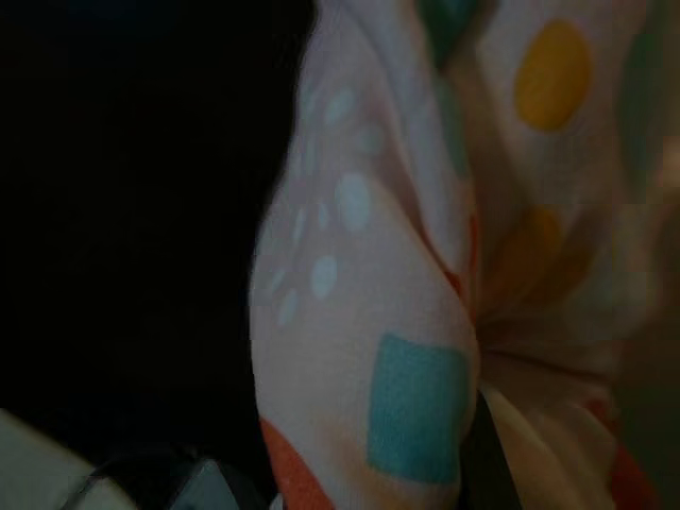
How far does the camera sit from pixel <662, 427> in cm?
12.0

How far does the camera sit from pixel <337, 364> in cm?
6.5

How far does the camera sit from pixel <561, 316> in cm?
9.8

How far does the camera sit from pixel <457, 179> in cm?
6.5

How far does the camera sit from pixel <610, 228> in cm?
8.6

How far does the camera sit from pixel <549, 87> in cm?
7.0

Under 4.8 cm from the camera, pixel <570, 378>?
no

